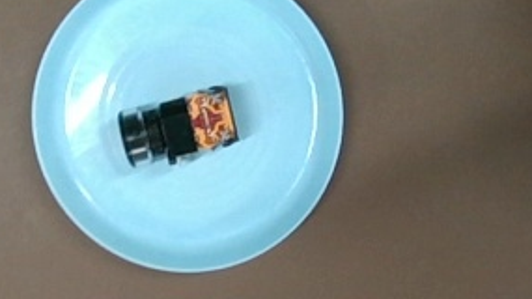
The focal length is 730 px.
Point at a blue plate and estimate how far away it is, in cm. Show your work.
Location: (167, 30)
Opposite edges: (32, 115), (342, 115)
Size in the image = 342 − 32 = 310 px
True size ≈ 18.7 cm
Distance from the camera = focal length × true size / size in the image = 730 × 18.7 / 310 = 44.0 cm
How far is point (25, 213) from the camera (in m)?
0.463
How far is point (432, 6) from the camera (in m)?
0.439
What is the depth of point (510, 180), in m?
0.458
